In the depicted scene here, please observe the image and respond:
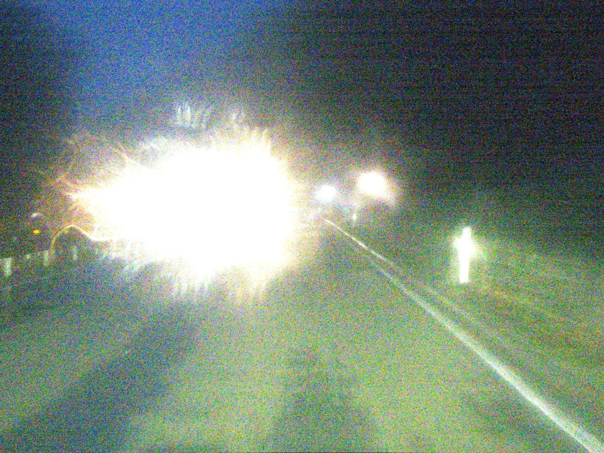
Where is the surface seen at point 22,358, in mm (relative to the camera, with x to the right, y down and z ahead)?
(-2694, 1267, 12507)

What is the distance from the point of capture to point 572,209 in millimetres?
14884

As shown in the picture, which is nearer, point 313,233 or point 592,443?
point 592,443

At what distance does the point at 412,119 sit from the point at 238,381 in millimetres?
49769

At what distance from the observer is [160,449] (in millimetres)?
7921

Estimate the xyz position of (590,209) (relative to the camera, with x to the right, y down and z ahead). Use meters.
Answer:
(3.33, -0.20, 14.88)

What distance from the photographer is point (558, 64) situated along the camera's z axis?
29707mm

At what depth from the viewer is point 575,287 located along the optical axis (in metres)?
14.6

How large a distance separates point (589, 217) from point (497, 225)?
7389 mm

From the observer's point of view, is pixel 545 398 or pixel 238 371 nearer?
pixel 545 398

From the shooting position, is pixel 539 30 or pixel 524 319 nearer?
pixel 524 319

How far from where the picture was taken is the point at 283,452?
25.8ft

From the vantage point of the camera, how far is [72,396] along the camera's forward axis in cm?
1001

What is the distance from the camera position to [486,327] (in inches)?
589

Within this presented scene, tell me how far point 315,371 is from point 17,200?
12.0 meters

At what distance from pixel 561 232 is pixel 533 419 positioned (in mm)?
7153

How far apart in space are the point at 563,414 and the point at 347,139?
51.1m

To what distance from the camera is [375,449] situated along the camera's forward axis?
8.10 metres

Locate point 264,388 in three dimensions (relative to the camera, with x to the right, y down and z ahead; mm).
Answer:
(-300, 1291, 10386)

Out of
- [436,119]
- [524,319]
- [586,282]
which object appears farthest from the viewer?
[436,119]

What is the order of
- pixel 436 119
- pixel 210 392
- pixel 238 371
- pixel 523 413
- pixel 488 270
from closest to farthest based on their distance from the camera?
pixel 523 413
pixel 210 392
pixel 238 371
pixel 488 270
pixel 436 119

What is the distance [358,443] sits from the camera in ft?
27.0

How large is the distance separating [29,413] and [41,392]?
0.61 m
